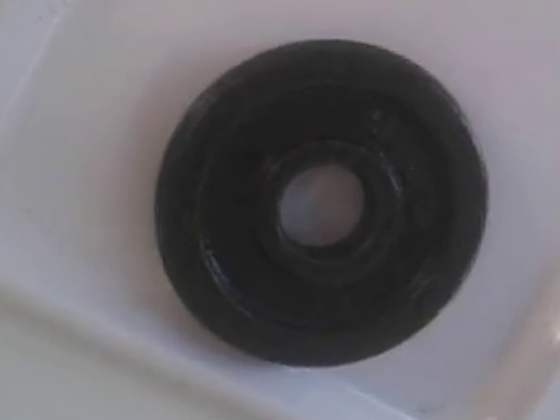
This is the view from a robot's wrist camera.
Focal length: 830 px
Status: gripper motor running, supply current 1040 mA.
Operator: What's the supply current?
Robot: The supply current is 1040 mA.
Operator: Quick one: depth of the point @ column 227, row 219 in centimeters? Leave out the unit.
Robot: 23.1
Operator: What's the distance to the point at column 153, row 412 from the camera position in centimeters? Leave out the unit.
Robot: 24.7
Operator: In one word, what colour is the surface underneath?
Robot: White
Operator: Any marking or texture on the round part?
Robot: It has concentric circular ridges with a few faint shiny highlights.
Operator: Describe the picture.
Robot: A round black ring-shaped part with a hole in its centre lies on a smooth, pale surface.
